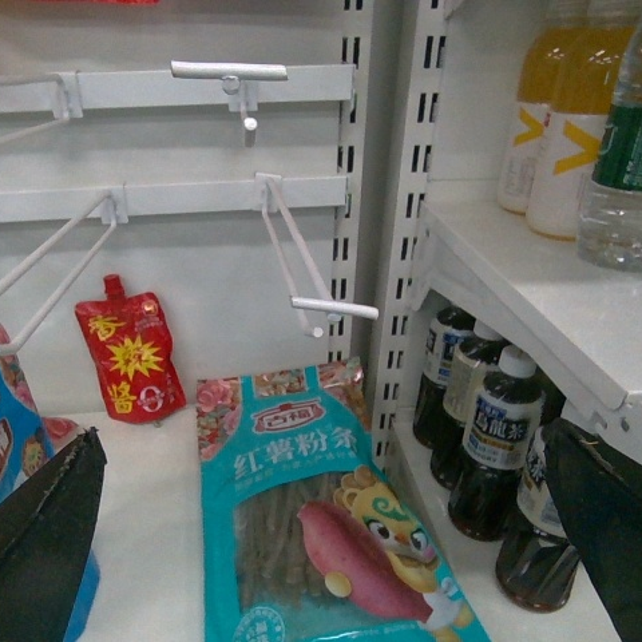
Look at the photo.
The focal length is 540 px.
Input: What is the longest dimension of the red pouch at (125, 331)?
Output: 17.5 cm
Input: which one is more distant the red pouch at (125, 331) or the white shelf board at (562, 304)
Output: the red pouch
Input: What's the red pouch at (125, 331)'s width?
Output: 8.9 cm
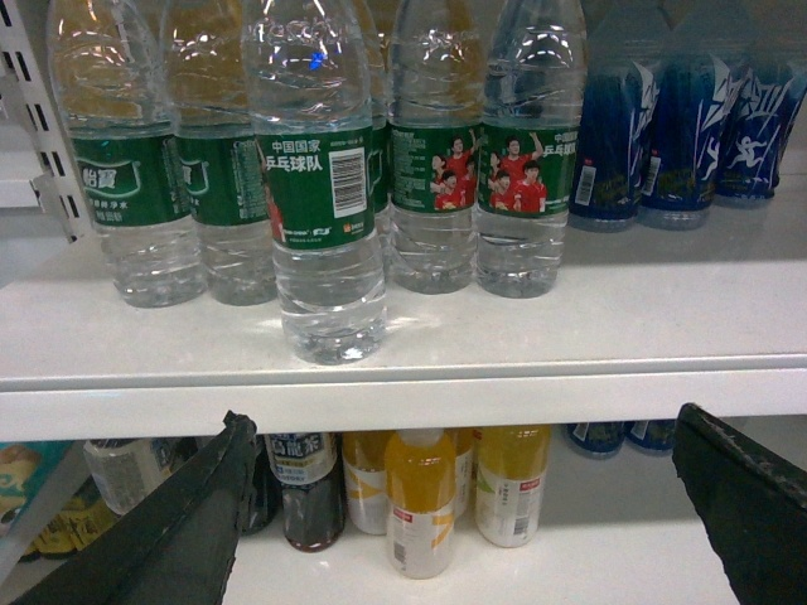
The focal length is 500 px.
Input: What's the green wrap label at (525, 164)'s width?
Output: 5.9 cm
